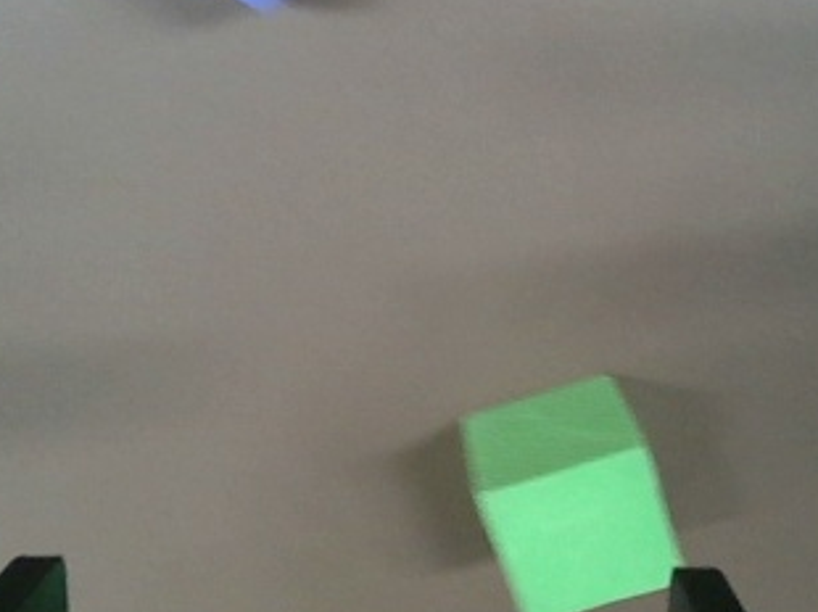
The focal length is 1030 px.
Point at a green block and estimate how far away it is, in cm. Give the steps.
Pixel: (563, 470)
Edge pixels: (538, 393), (601, 603)
Span in pixels = sqrt((601 - 538)**2 + (603 - 393)**2) = 219 px
Physical span ~ 8.0 cm
Distance from the camera = focal length * physical span / span in pixels = 1030 * 8.0 / 219 = 37.6 cm
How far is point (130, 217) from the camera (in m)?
0.379
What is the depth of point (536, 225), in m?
0.390
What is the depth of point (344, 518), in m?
0.420
